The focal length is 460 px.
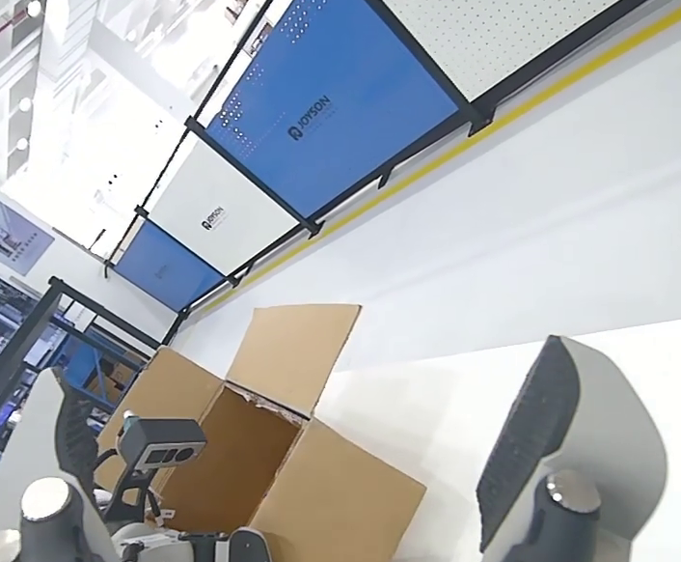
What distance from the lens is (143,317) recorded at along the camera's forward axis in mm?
4485

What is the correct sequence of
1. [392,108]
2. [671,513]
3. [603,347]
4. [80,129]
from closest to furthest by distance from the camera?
[671,513]
[603,347]
[392,108]
[80,129]

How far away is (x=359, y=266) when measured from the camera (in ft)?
8.56

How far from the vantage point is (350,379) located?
2.355ft

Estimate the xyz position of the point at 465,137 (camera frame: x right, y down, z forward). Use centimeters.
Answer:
(65.3, -72.9, 256.3)

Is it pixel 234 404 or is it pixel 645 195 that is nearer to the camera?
pixel 234 404

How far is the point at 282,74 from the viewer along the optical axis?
270.4 centimetres

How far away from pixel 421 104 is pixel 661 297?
1771mm

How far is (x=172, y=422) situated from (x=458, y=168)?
2224mm

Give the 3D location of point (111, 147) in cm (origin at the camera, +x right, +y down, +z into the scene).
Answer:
(-255.8, -142.7, 513.8)

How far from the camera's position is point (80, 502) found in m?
0.07

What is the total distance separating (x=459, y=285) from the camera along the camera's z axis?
1.78 m

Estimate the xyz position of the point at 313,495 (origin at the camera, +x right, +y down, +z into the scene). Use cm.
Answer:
(-2.7, 19.9, 40.6)

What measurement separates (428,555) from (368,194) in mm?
2862

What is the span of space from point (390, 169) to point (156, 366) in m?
2.51

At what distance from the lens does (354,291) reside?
96.46 inches

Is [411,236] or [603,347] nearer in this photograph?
[603,347]

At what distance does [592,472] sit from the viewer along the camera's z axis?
7.6 centimetres

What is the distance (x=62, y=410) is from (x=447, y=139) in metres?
2.84

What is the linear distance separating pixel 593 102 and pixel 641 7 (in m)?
0.56

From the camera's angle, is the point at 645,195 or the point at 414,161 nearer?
the point at 645,195

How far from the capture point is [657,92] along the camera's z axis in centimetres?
158.0

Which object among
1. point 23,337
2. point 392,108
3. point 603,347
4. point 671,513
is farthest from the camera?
point 392,108
